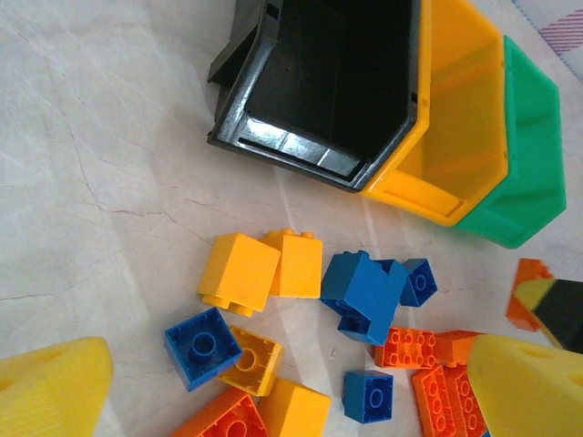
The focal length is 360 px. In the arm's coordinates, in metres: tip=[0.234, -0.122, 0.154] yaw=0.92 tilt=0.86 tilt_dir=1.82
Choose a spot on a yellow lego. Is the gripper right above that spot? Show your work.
Yellow lego: pixel (240, 270)
Spot straight below the gripper: (146, 318)
Offset right in the image ~ 0.041 m
Offset up in the image ~ 0.027 m
Image right, in the arm's axes = (cos(yaw), sin(yaw)) = (cos(0.92), sin(0.92)) = (0.606, 0.796)
Image up, in the arm's axes = (-sin(yaw), cos(yaw)) = (-0.796, 0.606)
Move = offset right * image right + offset up * image up = 0.041 * (0.606, 0.796) + 0.027 * (-0.796, 0.606) = (0.003, 0.049) m
Target = tip + move = (0.234, -0.122) + (0.003, 0.049) = (0.237, -0.073) m
Distance to move = sqrt(0.003**2 + 0.049**2) = 0.049 m
Lined up (within 0.02 m)? 0.049 >= 0.02, so no
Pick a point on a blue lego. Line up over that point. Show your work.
Blue lego: pixel (201, 345)
Spot straight below the gripper: (146, 318)
Offset right in the image ~ 0.027 m
Offset up in the image ~ -0.015 m
Image right, in the arm's axes = (cos(yaw), sin(yaw)) = (cos(0.92), sin(0.92)) = (0.606, 0.796)
Image up, in the arm's axes = (-sin(yaw), cos(yaw)) = (-0.796, 0.606)
Move = offset right * image right + offset up * image up = 0.027 * (0.606, 0.796) + (-0.015) * (-0.796, 0.606) = (0.028, 0.012) m
Target = tip + move = (0.234, -0.122) + (0.028, 0.012) = (0.262, -0.110) m
Distance to move = sqrt(0.028**2 + 0.012**2) = 0.030 m
Lined up to begin with (within 0.02 m)? 0.030 >= 0.02, so no
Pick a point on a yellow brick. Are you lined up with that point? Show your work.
Yellow brick: pixel (253, 373)
Spot straight below the gripper: (146, 318)
Offset right in the image ~ 0.058 m
Offset up in the image ~ -0.034 m
Image right, in the arm's axes = (cos(yaw), sin(yaw)) = (cos(0.92), sin(0.92)) = (0.606, 0.796)
Image up, in the arm's axes = (-sin(yaw), cos(yaw)) = (-0.796, 0.606)
Move = offset right * image right + offset up * image up = 0.058 * (0.606, 0.796) + (-0.034) * (-0.796, 0.606) = (0.062, 0.026) m
Target = tip + move = (0.234, -0.122) + (0.062, 0.026) = (0.296, -0.096) m
Distance to move = sqrt(0.062**2 + 0.026**2) = 0.067 m
Lined up (within 0.02 m)? 0.067 >= 0.02, so no
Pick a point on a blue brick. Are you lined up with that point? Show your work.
Blue brick: pixel (363, 291)
Spot straight below the gripper: (146, 318)
Offset right in the image ~ 0.139 m
Offset up in the image ~ 0.014 m
Image right, in the arm's axes = (cos(yaw), sin(yaw)) = (cos(0.92), sin(0.92)) = (0.606, 0.796)
Image up, in the arm's axes = (-sin(yaw), cos(yaw)) = (-0.796, 0.606)
Move = offset right * image right + offset up * image up = 0.139 * (0.606, 0.796) + 0.014 * (-0.796, 0.606) = (0.073, 0.119) m
Target = tip + move = (0.234, -0.122) + (0.073, 0.119) = (0.307, -0.003) m
Distance to move = sqrt(0.073**2 + 0.119**2) = 0.140 m
Lined up (within 0.02 m)? 0.140 >= 0.02, so no
